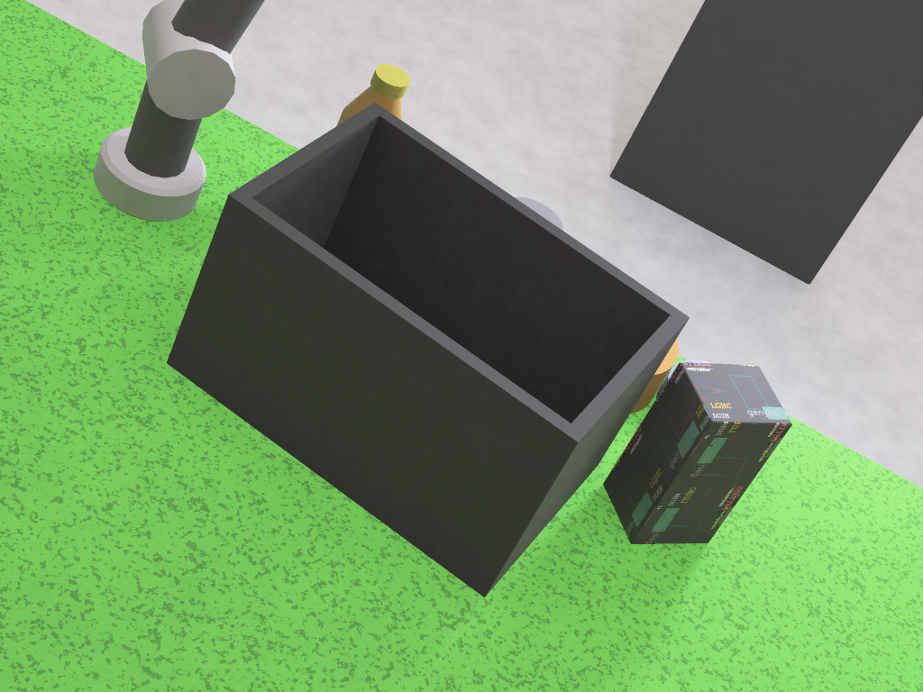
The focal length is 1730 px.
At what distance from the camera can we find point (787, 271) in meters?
3.528

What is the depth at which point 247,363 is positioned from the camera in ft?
4.185

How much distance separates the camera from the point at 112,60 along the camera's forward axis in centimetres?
157.2

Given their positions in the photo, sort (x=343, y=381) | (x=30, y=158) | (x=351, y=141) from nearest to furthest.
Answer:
(x=343, y=381), (x=351, y=141), (x=30, y=158)

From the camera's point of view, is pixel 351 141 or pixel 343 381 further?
pixel 351 141

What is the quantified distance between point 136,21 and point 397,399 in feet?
7.469

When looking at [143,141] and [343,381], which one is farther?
[143,141]

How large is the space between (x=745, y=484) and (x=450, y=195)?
12.70 inches

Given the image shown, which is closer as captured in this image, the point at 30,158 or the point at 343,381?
the point at 343,381

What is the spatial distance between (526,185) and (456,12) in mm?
589

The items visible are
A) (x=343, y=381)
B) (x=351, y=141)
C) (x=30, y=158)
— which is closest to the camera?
(x=343, y=381)

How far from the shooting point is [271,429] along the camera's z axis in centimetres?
129.3

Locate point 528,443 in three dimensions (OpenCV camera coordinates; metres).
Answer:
(0.046, 0.067, 1.180)

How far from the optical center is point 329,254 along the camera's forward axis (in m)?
1.205

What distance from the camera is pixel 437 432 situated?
3.988 ft

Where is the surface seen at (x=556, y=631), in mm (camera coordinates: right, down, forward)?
(69, 208, 1266)

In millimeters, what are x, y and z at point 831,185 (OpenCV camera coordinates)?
(724, -315, 3394)

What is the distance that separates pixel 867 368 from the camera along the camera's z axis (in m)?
3.390

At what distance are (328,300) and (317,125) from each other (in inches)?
83.71

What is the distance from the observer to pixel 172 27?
1.345 m

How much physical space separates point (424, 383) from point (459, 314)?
209 mm

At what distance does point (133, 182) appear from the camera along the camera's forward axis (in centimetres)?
140.3

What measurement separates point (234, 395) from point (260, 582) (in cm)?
16.4
